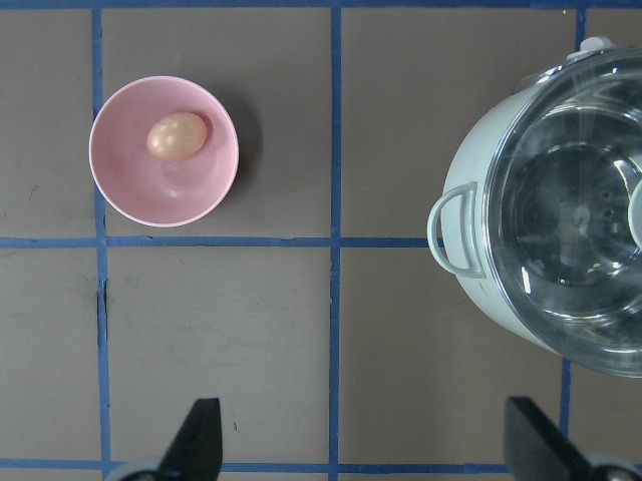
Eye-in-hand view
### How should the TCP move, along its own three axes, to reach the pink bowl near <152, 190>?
Left: 7.1 inches, up: 3.0 inches, forward: 12.0 inches

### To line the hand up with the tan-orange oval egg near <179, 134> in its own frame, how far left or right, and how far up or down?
Left: 5.8 inches, up: 5.1 inches

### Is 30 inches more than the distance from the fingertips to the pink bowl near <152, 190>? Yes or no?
Yes

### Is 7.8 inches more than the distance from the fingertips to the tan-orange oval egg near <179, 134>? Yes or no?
No

